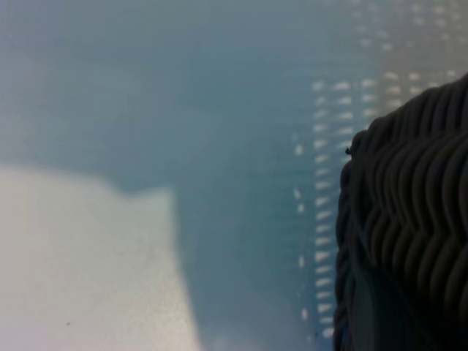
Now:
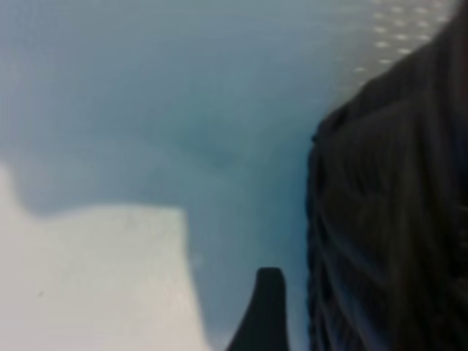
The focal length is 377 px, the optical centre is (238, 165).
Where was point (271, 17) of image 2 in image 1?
[275, 66]
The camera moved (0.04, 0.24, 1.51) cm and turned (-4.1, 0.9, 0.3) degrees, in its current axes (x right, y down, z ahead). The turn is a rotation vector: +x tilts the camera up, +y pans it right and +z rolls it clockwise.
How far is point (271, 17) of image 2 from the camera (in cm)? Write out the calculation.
Same point in image 1: (275, 66)
Lens distortion: small
Corrected for the turn = (275, 66) rotated by (4.1, -0.9, -0.3) degrees = (269, 37)
Parallax in y = 37 - 17 = 20 px
Pixels from centre = 37 - 165 = -128 px
Depth = (focal length * move down - pixels from centre * move ahead) / parallax = (377 * 0.24 - (-128) * 1.51) / 20 = (90.48 - (-193.28)) / 20 = 283.76 / 20 = 14.2 cm
